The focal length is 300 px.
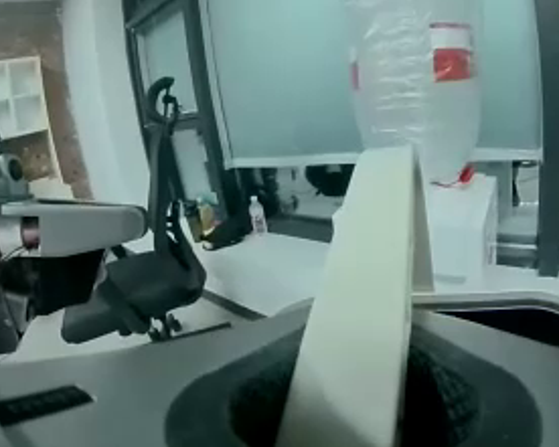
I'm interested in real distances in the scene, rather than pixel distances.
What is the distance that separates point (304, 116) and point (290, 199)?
19.85 inches

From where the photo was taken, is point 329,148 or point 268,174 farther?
point 268,174

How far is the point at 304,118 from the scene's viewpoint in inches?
53.10

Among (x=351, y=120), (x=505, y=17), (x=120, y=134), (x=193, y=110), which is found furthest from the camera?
(x=120, y=134)

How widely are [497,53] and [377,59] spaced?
2.093 ft

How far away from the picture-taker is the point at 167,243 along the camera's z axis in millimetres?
1137

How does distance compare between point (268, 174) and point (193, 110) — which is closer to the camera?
point (268, 174)

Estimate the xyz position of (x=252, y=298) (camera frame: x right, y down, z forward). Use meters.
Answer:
(-0.142, 0.377, 1.603)

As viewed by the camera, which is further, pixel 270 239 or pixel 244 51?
pixel 270 239

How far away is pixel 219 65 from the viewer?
160.0 centimetres

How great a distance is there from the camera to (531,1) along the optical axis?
0.546 m

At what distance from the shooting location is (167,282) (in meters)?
1.186

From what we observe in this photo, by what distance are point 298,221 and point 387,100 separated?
4.090ft

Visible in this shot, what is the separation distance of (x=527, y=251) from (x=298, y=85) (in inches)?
47.10

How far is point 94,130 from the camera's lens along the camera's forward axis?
2419mm

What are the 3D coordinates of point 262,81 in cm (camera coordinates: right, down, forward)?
(-11.0, -69.4, 143.3)

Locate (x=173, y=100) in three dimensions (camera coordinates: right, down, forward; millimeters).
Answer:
(-438, -466, 1157)

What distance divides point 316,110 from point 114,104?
1.717 m

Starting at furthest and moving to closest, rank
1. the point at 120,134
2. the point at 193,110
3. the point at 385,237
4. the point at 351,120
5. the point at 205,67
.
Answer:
1. the point at 120,134
2. the point at 193,110
3. the point at 205,67
4. the point at 351,120
5. the point at 385,237

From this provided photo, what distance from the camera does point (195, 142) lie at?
6.925 ft

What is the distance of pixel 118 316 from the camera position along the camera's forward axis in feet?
3.480

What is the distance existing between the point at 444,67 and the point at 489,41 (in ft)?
1.948

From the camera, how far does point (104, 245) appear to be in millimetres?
224
